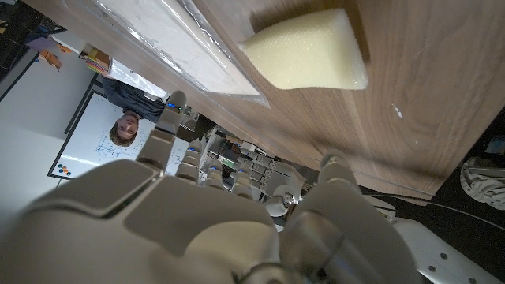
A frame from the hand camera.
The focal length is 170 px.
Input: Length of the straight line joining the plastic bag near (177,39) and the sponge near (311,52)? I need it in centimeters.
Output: About 20.3 cm.
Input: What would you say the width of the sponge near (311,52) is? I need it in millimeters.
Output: About 61 mm.
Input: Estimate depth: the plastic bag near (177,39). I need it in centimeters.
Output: About 25.1 cm.
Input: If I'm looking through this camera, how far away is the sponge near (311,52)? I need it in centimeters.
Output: About 13.8 cm.
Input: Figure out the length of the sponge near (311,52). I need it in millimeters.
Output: About 95 mm.
